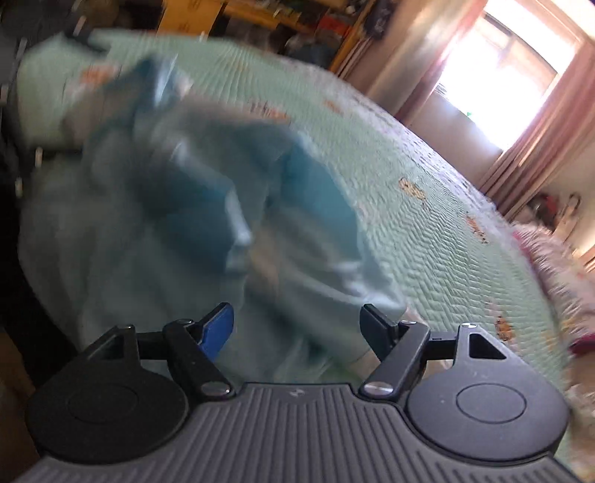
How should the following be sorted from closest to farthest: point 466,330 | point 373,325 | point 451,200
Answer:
1. point 466,330
2. point 373,325
3. point 451,200

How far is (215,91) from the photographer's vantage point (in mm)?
456

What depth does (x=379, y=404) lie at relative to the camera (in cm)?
5.0

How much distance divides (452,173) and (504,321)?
1079mm

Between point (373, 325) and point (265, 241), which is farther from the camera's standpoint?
point (265, 241)

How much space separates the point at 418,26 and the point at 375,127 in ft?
5.76

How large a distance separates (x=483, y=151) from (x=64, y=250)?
2671 millimetres

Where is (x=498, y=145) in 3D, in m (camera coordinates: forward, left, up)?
(1.870, -1.754, 0.843)

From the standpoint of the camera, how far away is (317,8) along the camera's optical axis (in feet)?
5.80

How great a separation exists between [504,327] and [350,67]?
2.35 meters

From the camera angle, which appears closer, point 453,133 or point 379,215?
point 379,215

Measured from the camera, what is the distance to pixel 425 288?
33.1 centimetres

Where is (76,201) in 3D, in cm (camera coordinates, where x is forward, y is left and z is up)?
(15.8, 16.8, 3.0)

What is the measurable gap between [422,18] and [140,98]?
2.58 m

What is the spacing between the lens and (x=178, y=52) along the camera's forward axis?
0.56m

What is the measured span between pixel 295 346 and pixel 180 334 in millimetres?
113

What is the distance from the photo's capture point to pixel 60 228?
0.14 meters

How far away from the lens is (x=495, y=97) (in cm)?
179.5

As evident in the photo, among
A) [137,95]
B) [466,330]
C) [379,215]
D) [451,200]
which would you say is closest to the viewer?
[466,330]

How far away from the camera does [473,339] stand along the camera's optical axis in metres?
0.07

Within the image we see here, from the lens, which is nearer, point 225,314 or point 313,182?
point 225,314

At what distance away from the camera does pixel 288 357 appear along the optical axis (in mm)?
173

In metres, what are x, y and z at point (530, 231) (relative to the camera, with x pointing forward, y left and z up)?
(1.184, -1.339, 0.059)
